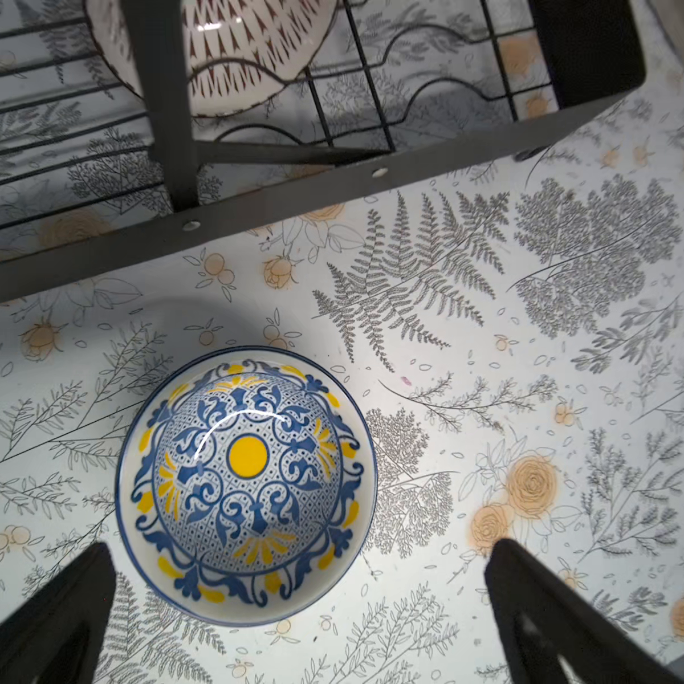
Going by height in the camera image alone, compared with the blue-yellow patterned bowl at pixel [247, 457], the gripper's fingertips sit lower.
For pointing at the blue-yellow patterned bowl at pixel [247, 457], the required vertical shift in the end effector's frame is down.
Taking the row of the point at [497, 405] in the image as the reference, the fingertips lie below it.
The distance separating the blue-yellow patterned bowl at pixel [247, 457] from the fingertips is 0.130 metres.
